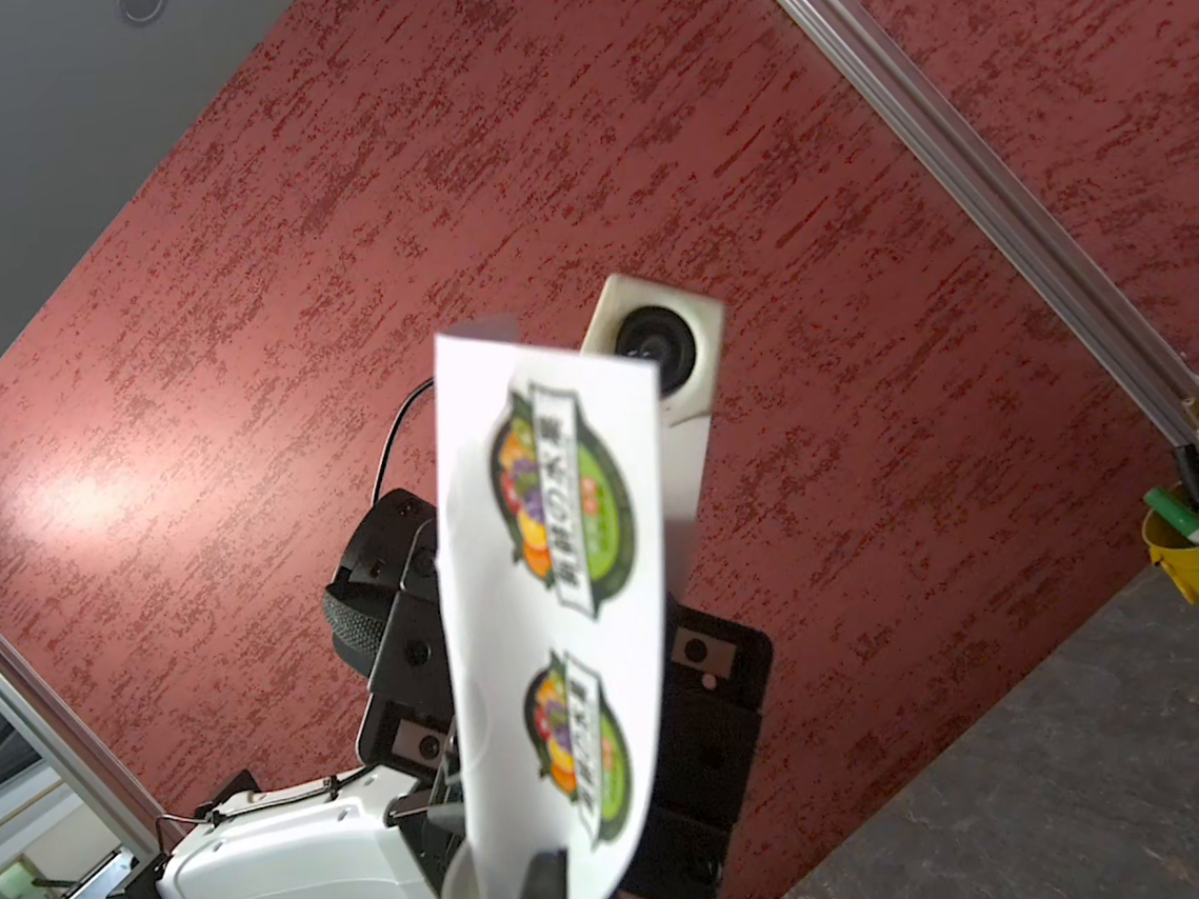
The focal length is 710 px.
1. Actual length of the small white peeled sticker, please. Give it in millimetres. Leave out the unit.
57
